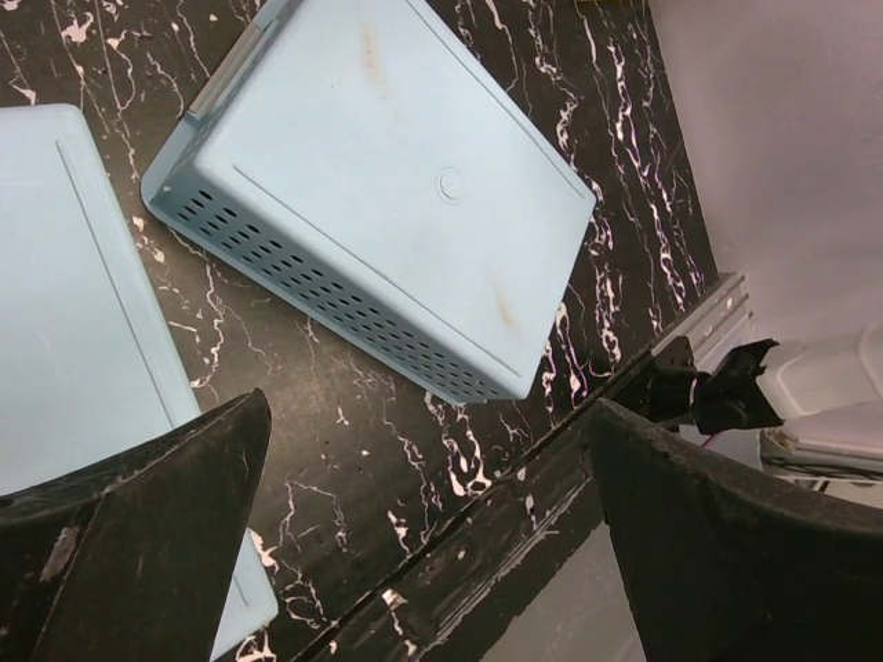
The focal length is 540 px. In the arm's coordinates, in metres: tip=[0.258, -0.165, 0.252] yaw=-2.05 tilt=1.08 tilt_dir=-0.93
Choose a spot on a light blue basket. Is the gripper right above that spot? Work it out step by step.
Light blue basket: at (351, 162)
Going straight down, the gripper lands at: (190, 377)
Gap right in the image ≈ 0.061 m
Gap up in the image ≈ 0.125 m
Image right, in the arm's axes = (cos(yaw), sin(yaw)) = (cos(-2.05), sin(-2.05)) = (-0.461, -0.887)
Image up, in the arm's axes = (-sin(yaw), cos(yaw)) = (0.887, -0.461)
Move = gap right × image right + gap up × image up = 0.061 × (-0.461, -0.887) + 0.125 × (0.887, -0.461) = (0.083, -0.112) m
New position = tip + move = (0.258, -0.165) + (0.083, -0.112) = (0.341, -0.277) m
Distance to move = √(0.083² + (-0.112)²) = 0.139 m
Lined up (within 0.02 m)? 0.139 ≥ 0.02, so no
